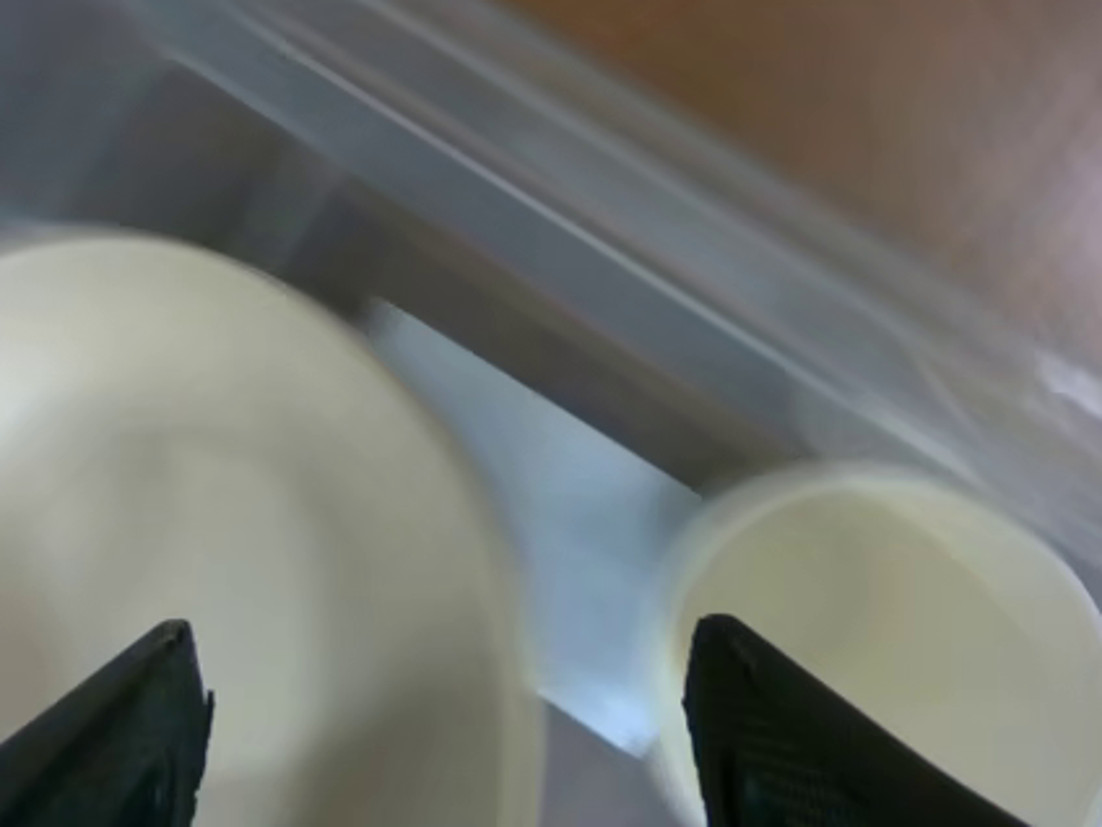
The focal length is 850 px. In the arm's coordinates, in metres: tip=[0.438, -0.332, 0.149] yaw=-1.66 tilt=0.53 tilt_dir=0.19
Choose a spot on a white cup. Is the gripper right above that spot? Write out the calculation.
White cup: pixel (882, 578)
Where the gripper would land: (535, 506)
Gap right in the image ≈ 0.096 m
Gap up in the image ≈ -0.018 m
Image right, in the arm's axes = (cos(yaw), sin(yaw)) = (cos(-1.66), sin(-1.66)) = (-0.089, -0.996)
Image up, in the arm's axes = (-sin(yaw), cos(yaw)) = (0.996, -0.089)
Move = gap right · image right + gap up · image up = 0.096 · (-0.089, -0.996) + (-0.018) · (0.996, -0.089) = (-0.026, -0.094) m
New position = tip + move = (0.438, -0.332) + (-0.026, -0.094) = (0.412, -0.426) m
Length of the move = √((-0.026)² + (-0.094)²) = 0.098 m
Lined up (within 0.02 m)? 0.098 ≥ 0.02, so no
